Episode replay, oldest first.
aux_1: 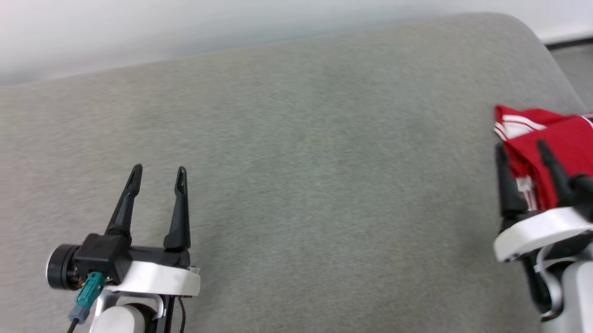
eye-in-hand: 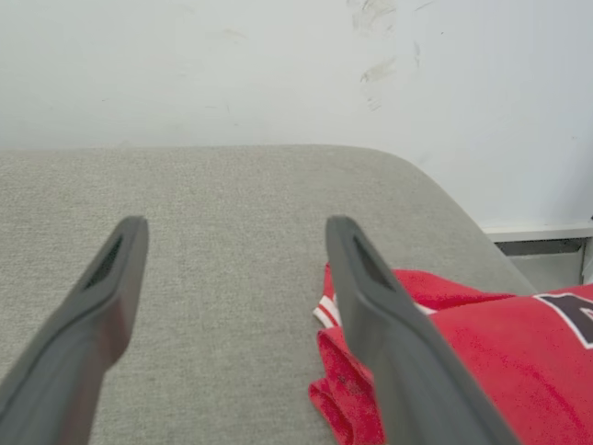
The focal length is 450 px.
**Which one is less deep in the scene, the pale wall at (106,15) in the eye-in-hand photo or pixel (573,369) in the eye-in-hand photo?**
pixel (573,369) in the eye-in-hand photo

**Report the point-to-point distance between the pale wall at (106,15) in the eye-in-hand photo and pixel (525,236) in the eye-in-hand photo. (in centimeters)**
78.5 cm

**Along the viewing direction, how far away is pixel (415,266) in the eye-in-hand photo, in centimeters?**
34.2 cm

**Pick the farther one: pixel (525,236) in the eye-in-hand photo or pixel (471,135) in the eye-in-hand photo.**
pixel (525,236) in the eye-in-hand photo

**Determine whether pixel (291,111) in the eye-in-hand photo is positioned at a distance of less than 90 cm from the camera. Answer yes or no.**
yes

